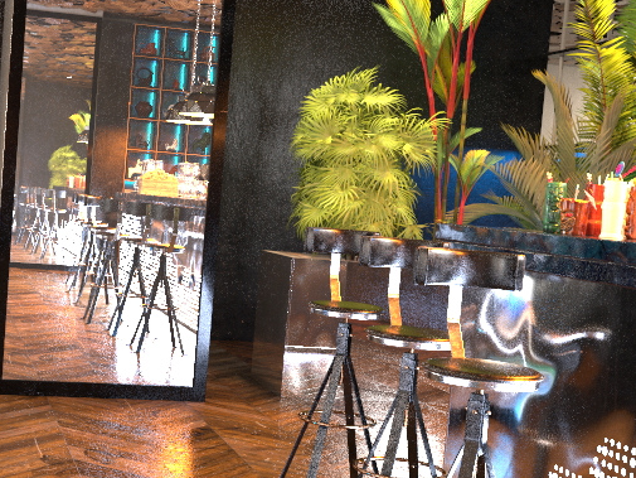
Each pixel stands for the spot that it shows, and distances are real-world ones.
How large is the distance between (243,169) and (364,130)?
2.56 meters

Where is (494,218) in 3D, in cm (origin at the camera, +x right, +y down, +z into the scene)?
(155, -17, 1011)

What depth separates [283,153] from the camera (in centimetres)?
945

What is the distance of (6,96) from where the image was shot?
6108 millimetres

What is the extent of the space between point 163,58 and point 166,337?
1.60m

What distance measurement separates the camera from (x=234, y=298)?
939 centimetres

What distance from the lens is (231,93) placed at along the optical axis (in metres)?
9.28

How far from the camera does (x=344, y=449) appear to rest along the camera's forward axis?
5.59 m

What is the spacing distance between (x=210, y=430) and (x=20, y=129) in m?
1.98

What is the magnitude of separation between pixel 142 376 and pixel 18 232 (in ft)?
3.61

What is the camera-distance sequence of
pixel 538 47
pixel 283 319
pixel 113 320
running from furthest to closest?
pixel 538 47 > pixel 283 319 > pixel 113 320

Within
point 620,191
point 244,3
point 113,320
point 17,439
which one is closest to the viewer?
point 620,191

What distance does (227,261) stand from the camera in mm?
9350

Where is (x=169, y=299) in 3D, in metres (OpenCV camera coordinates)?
(-0.86, 0.35, 6.43)

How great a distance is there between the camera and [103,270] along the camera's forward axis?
6298mm

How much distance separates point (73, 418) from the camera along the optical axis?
5.70 m

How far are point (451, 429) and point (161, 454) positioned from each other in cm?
132

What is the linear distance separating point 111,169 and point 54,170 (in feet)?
1.06

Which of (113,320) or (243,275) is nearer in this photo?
(113,320)

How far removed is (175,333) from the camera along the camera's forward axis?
645 cm

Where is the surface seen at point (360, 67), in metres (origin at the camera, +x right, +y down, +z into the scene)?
(0.36, -1.45, 9.63)

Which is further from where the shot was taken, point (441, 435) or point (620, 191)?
point (441, 435)

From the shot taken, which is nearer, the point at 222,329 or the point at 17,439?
the point at 17,439
